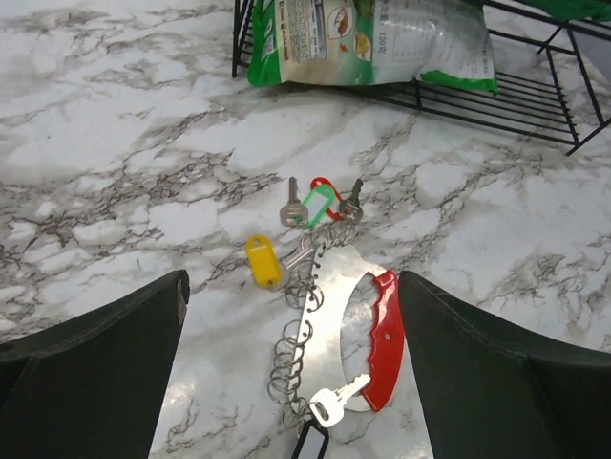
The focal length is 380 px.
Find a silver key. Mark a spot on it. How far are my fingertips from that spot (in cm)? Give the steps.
Where the fingertips would meet: at (292, 281), depth ≈ 14.9 cm
Silver key: at (327, 404), depth ≈ 28.1 cm
Ahead = object depth − fingertip depth = 28.1 − 14.9 = 13.2 cm
Right of the fingertips ≈ 2.1 cm
Down from the fingertips ≈ 10.9 cm
Straight-line distance = √(ahead² + right² + down²) = √(13.2² + 2.1² + 10.9²) = 17.2 cm
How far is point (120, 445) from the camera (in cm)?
9.7
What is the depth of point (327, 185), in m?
0.363
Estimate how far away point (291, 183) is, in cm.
36.0
